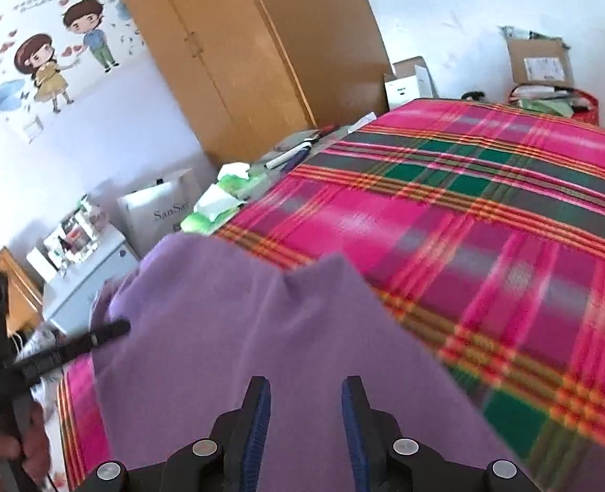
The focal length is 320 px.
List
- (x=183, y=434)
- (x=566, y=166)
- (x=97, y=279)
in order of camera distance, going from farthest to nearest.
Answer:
(x=97, y=279) > (x=566, y=166) > (x=183, y=434)

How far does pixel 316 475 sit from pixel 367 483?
0.302ft

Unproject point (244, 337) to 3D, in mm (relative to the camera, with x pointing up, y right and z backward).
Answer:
(-65, -42, -224)

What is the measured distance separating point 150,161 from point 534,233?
1.60 metres

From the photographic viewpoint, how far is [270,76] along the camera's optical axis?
96.1 cm

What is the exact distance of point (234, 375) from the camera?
0.20 m

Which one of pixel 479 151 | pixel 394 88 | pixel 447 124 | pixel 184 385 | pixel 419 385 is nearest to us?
pixel 419 385

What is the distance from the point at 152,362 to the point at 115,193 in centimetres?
138.7

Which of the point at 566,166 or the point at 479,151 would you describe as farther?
the point at 479,151

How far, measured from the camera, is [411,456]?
6.4cm

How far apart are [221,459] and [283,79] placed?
1.05m

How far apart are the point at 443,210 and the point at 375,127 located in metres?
0.26

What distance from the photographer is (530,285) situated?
7.03 inches

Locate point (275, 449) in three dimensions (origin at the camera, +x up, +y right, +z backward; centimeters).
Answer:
(-11.0, -1.5, -15.1)

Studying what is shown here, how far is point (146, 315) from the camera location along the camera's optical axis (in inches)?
11.80

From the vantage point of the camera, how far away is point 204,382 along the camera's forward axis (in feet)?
0.69

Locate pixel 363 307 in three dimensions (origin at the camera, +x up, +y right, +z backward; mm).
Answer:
(-38, 38, -197)

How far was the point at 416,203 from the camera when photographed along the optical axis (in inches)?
11.45

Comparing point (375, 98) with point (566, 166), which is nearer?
point (566, 166)

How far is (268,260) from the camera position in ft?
1.01

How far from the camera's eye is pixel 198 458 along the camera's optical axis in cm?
6.5

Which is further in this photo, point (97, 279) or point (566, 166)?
point (97, 279)

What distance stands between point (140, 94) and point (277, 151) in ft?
3.00
